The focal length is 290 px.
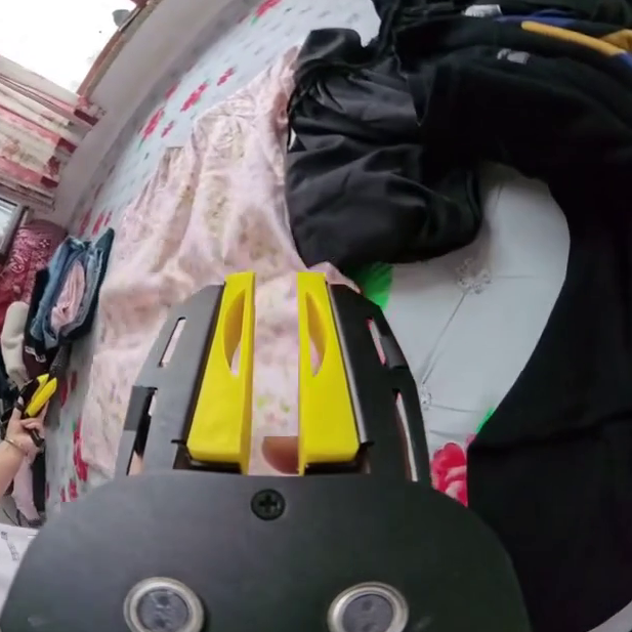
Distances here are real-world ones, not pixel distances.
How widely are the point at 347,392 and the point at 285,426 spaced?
0.242 metres

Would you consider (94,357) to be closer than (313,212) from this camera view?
No

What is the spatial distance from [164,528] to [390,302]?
252 millimetres

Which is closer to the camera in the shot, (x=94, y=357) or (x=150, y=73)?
(x=94, y=357)

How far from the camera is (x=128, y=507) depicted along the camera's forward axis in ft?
0.136

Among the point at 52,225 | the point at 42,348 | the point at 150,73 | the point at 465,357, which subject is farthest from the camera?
the point at 52,225

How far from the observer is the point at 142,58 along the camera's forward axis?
871 millimetres

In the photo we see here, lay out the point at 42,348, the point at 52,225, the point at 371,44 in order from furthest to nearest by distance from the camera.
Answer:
the point at 52,225
the point at 42,348
the point at 371,44

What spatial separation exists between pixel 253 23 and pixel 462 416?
1.274 meters

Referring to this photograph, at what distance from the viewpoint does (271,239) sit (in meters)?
0.374

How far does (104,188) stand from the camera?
1120 mm

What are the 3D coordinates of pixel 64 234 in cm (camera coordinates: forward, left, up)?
(148.8, 180.1, 56.0)

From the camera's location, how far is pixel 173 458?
0.057 meters

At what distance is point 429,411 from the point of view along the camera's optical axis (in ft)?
0.752

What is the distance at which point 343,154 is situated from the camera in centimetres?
29.5

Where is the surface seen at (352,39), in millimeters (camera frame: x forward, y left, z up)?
(322, -82, 423)

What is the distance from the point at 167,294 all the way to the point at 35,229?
1.951m

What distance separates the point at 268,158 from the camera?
0.421 meters

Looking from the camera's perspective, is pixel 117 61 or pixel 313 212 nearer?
pixel 313 212

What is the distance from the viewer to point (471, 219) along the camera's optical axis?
225 mm

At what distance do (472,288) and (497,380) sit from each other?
0.077m

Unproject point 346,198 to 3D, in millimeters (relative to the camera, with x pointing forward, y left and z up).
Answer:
(258, -32, 109)
